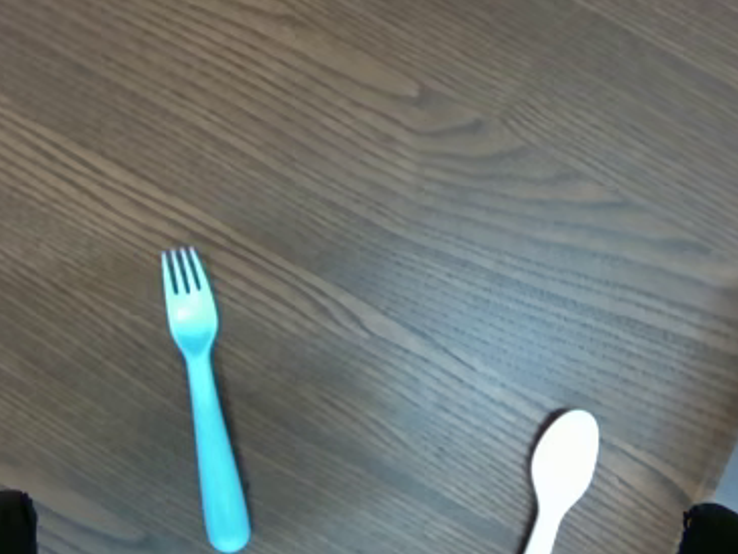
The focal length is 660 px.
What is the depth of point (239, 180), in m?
0.359
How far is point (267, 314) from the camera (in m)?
0.354
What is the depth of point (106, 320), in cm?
35.0
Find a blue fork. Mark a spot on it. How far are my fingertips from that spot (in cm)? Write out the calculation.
Where the fingertips would meet: pixel (355, 525), depth ≈ 9.5 cm
Blue fork: pixel (187, 290), depth ≈ 34.5 cm
Forward = object depth − fingertip depth = 34.5 − 9.5 = 25.0 cm
Right of the fingertips ≈ -9.1 cm
Down from the fingertips ≈ -3.5 cm
Total distance = √(forward² + right² + down²) = √(25.0² + (-9.1)² + (-3.5)²) = 26.8 cm
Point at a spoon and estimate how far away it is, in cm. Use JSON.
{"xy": [565, 459], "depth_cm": 34.6}
